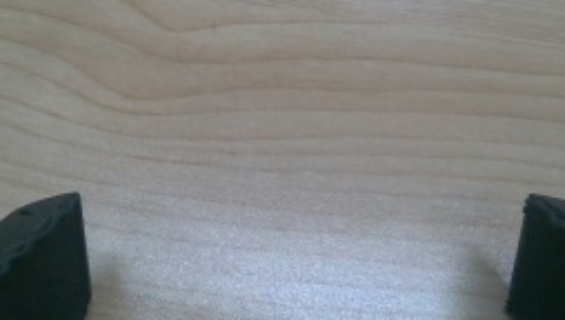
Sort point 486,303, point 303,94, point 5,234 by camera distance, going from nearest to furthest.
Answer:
point 5,234 < point 486,303 < point 303,94

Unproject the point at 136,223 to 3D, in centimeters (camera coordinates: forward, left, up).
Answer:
(10.6, 3.2, -1.4)

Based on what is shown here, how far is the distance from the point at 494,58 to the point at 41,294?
0.124 meters

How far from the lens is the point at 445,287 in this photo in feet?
0.332

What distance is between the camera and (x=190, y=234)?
10.5 centimetres

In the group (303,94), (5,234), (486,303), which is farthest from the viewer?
(303,94)

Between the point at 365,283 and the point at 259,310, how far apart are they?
23 mm

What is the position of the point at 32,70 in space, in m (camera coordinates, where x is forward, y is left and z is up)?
(0.127, 0.067, 0.024)

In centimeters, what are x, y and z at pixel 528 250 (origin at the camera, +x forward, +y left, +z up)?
(8.3, -4.1, -1.5)

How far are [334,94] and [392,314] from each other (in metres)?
0.057

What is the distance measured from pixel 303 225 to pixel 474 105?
2.21 inches

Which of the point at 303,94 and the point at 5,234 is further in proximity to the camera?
the point at 303,94

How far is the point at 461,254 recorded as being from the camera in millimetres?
105

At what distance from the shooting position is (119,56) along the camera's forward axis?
130mm

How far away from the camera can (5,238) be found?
2.62 inches

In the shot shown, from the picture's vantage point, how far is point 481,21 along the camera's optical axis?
142mm

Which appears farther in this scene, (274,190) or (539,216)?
(274,190)

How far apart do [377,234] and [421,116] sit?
0.115ft

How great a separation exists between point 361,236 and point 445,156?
0.030 meters

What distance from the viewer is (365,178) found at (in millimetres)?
114

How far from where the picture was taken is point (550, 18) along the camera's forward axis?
0.144 m

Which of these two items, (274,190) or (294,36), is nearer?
(274,190)

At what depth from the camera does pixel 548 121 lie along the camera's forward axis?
0.125 meters
